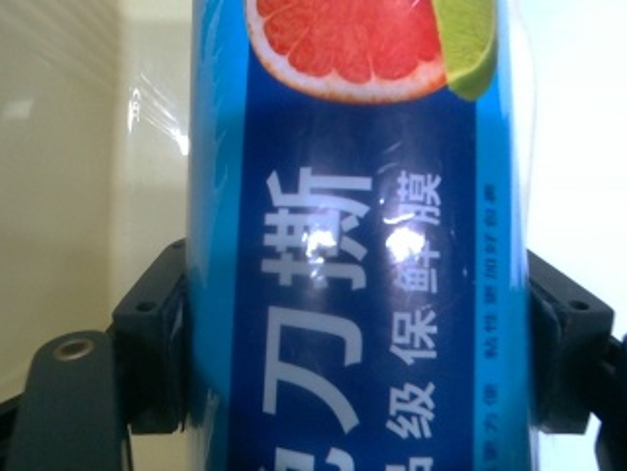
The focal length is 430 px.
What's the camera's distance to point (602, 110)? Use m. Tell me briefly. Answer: The camera is separated from point (602, 110) by 0.275 m.
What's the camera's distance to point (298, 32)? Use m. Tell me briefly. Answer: The camera is separated from point (298, 32) by 0.062 m.
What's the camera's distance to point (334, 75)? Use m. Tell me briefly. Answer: The camera is separated from point (334, 75) by 0.061 m.
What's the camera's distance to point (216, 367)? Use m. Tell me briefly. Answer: The camera is separated from point (216, 367) by 0.067 m.
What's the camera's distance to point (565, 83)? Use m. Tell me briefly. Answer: The camera is separated from point (565, 83) by 0.270 m.
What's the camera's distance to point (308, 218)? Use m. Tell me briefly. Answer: The camera is separated from point (308, 218) by 0.062 m.
